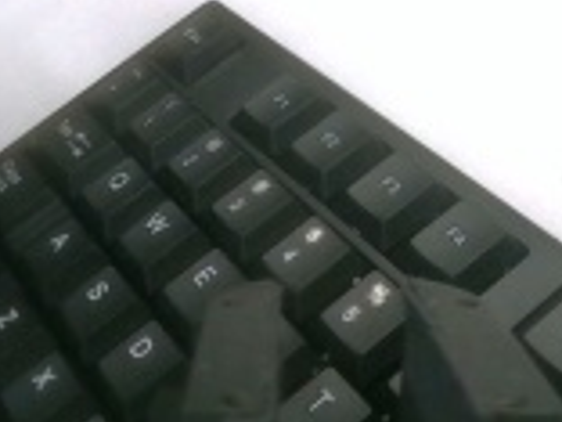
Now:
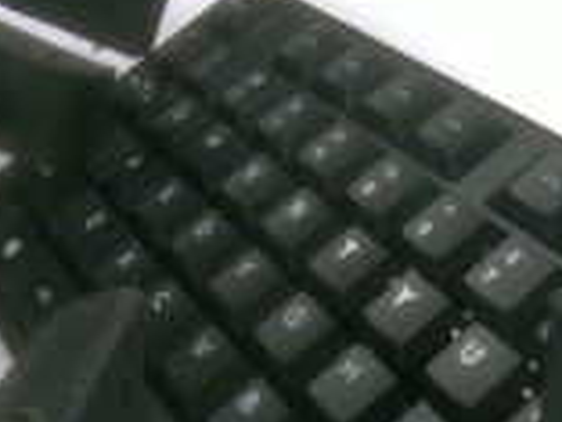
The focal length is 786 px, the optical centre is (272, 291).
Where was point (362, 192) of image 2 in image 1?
[340, 321]
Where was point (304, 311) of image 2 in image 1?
out of view
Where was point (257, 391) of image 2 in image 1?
out of view
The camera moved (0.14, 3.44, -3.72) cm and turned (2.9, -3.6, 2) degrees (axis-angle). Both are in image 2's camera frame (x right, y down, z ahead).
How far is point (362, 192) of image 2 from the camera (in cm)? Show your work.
Match in image 1: (340, 321)
Lens distortion: small
Without the rotation = (340, 321) rotated by (-2.9, 3.6, -2) degrees = (392, 358)
Parallax in y = 358 - 192 = 166 px
Pixels from centre = 358 - 291 = 67 px
Depth = (focal length * move down - pixels from centre * move ahead) / parallax = (786 * 3.44 - 67 * (-3.72)) / 166 = (2703.84 - (-249.24)) / 166 = 2953.08 / 166 = 17.8 cm
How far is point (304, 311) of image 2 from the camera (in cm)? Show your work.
Match in image 1: out of view, so can't triangulate
Estimated depth ≈ 16.6 cm
